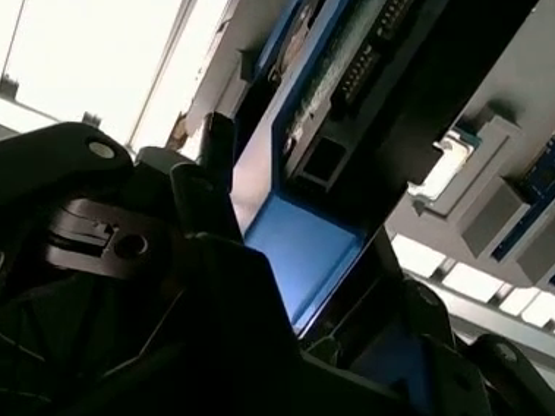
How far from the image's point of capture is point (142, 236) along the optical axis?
4.33 inches

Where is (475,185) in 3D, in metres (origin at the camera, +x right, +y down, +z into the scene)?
(0.092, -0.010, 0.275)

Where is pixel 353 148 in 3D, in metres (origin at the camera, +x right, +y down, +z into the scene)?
(0.015, -0.011, 0.113)

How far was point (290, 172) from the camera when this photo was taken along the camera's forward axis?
11.7 cm

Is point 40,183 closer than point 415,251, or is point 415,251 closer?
point 40,183

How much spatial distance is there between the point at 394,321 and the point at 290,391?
0.048 meters

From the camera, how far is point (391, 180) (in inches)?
4.58

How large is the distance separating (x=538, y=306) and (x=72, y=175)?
0.306 metres

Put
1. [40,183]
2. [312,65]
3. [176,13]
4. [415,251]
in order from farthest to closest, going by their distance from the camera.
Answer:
[415,251] > [176,13] > [312,65] > [40,183]

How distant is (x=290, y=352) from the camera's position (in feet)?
0.263

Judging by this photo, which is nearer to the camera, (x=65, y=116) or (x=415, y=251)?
(x=65, y=116)

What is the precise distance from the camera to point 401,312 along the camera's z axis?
0.116 meters

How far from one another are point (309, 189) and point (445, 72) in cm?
3.3

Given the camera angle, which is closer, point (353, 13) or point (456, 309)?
point (353, 13)

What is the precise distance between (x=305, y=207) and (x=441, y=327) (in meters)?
0.035

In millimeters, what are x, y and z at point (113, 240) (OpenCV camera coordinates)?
(-31, 6, 109)

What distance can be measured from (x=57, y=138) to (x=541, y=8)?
0.221m

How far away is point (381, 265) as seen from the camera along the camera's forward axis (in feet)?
0.423

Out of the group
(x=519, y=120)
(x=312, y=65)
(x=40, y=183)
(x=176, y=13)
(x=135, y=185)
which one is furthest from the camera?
(x=519, y=120)

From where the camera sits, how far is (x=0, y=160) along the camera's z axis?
0.297ft

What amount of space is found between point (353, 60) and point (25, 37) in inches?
7.48

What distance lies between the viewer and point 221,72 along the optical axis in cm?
25.6

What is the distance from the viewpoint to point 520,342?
0.348 metres
